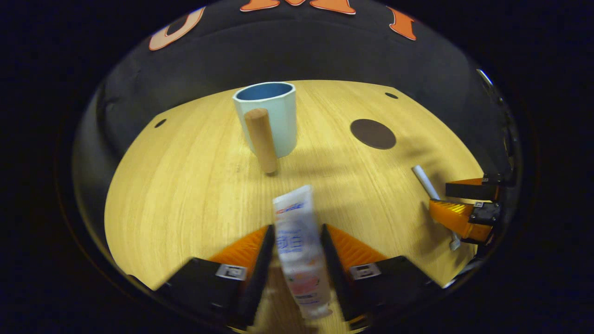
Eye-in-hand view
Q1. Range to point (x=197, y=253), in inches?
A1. ~5.5in

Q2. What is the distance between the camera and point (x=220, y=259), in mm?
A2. ~74mm

